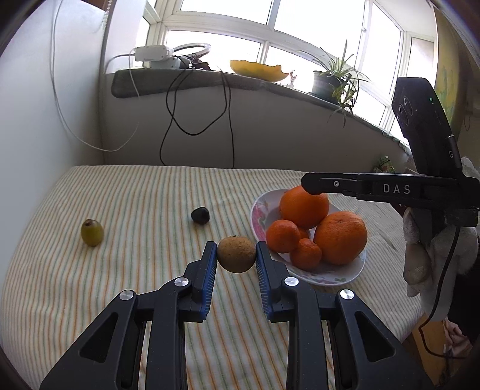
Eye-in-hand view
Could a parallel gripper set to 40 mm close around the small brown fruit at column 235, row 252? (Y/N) Y
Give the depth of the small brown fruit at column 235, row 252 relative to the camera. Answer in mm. Maybe 103 mm.
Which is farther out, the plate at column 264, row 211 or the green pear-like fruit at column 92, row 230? The plate is the farther one.
